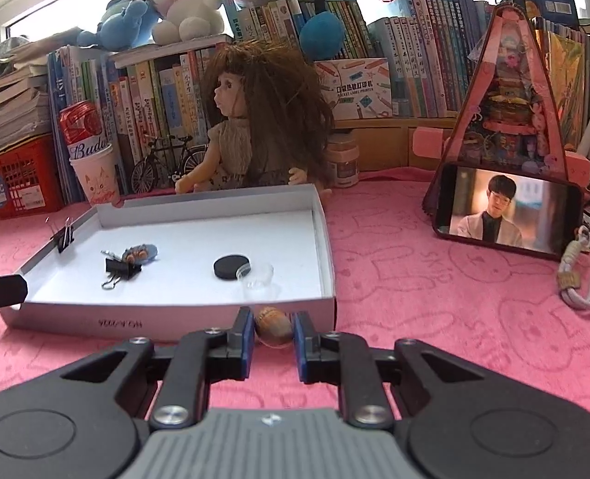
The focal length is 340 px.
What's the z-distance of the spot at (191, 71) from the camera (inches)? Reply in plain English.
Seen from the camera, the spot at (191, 71) lies at a depth of 20.0 inches.

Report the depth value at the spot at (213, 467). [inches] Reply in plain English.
Seen from the camera, the spot at (213, 467) lies at a depth of 1.7 inches.

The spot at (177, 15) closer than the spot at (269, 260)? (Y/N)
N.

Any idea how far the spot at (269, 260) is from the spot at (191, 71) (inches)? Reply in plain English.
Between the spot at (269, 260) and the spot at (191, 71), the distance is 15.0 inches.

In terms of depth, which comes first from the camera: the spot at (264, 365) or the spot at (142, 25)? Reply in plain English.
The spot at (264, 365) and the spot at (142, 25) differ in depth, and the closer of them is the spot at (264, 365).

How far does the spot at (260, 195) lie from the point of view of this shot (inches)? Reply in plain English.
The depth at the spot at (260, 195) is 16.3 inches.

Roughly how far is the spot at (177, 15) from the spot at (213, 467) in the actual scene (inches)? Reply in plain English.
The straight-line distance between the spot at (177, 15) and the spot at (213, 467) is 26.0 inches.

